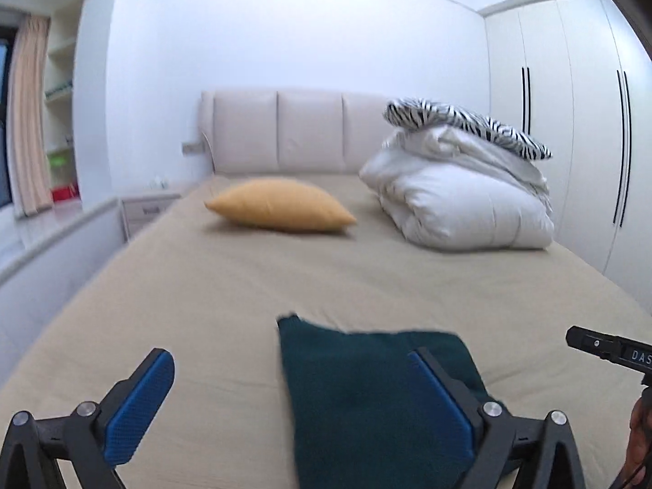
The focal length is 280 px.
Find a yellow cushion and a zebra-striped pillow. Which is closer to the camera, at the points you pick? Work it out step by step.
Yellow cushion: pixel (284, 205), depth ≈ 71.8 cm
Zebra-striped pillow: pixel (466, 123), depth ≈ 58.2 cm
Compare the depths: 58.2 < 71.8
Closer: zebra-striped pillow
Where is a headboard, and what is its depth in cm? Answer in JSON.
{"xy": [288, 135], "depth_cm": 160.2}
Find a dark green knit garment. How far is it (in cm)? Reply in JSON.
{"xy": [361, 421], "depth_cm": 23.4}
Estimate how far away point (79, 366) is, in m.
0.297
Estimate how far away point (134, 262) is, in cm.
58.8
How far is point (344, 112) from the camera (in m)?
1.551
